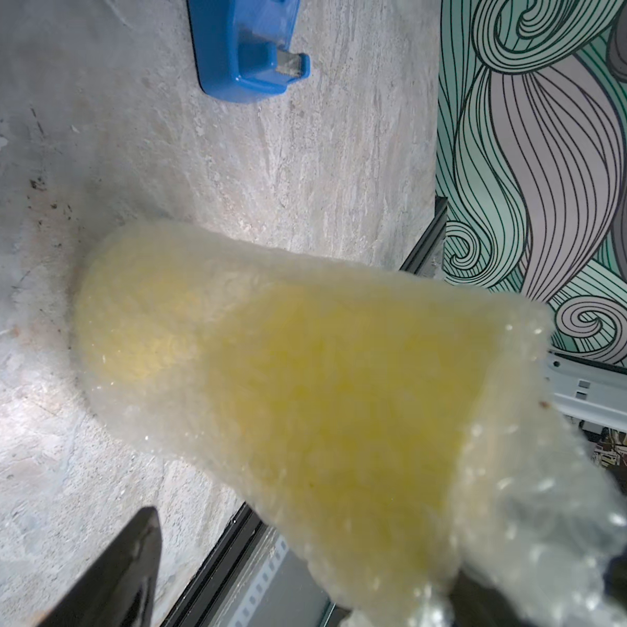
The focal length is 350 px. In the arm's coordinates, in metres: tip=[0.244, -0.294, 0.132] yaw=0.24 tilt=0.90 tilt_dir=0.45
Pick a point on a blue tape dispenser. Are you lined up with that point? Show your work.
Blue tape dispenser: at (243, 31)
Going straight down, the gripper lands at: (94, 388)
Error right in the picture ≈ 0.091 m
Error up in the picture ≈ 0.154 m
Picture right, in the arm's axes = (cos(yaw), sin(yaw)) = (cos(0.24), sin(0.24)) = (0.971, 0.238)
Picture up, in the arm's axes = (-sin(yaw), cos(yaw)) = (-0.238, 0.971)
Move = error right × picture right + error up × picture up = 0.091 × (0.971, 0.238) + 0.154 × (-0.238, 0.971) = (0.052, 0.171) m
Target = tip + move = (0.244, -0.294) + (0.052, 0.171) = (0.296, -0.123) m
Distance to move = √(0.052² + 0.171²) = 0.179 m
Lined up (within 0.02 m)? 0.179 ≥ 0.02, so no
